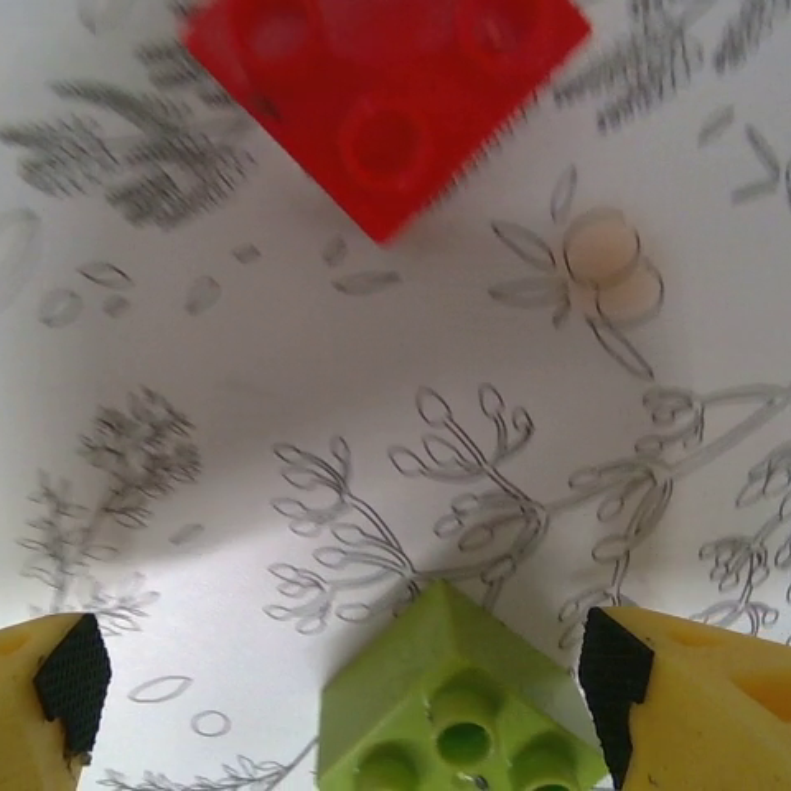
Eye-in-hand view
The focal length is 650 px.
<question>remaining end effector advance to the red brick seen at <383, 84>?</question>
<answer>0.7 cm</answer>
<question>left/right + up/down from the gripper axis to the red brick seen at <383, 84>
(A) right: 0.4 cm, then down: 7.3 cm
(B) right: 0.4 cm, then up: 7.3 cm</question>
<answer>B</answer>
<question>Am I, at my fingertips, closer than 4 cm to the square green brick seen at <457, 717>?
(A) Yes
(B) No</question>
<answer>A</answer>
